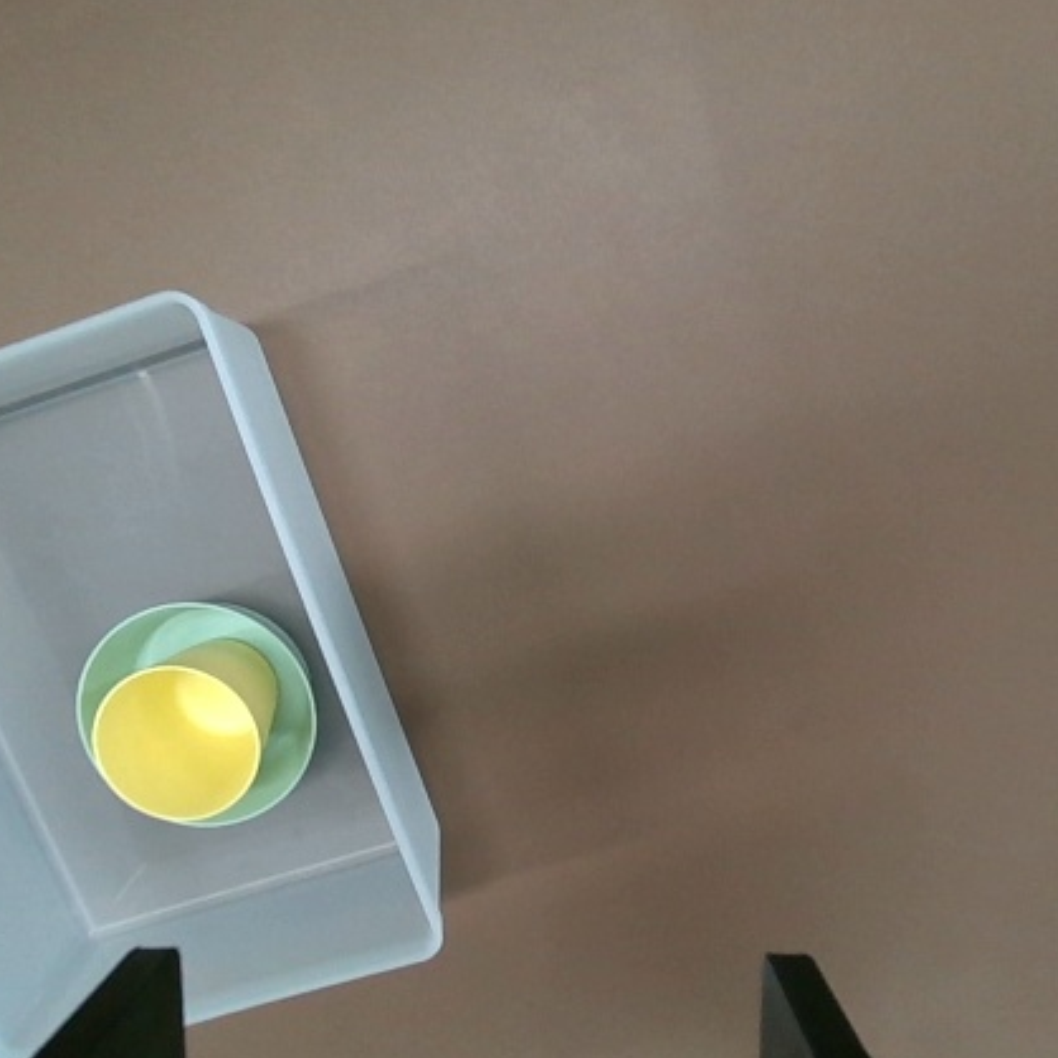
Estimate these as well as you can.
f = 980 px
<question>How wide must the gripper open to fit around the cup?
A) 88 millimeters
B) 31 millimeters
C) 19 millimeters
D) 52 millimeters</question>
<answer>A</answer>
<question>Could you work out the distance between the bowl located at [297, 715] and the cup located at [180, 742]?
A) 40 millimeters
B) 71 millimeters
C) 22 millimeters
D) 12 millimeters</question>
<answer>B</answer>
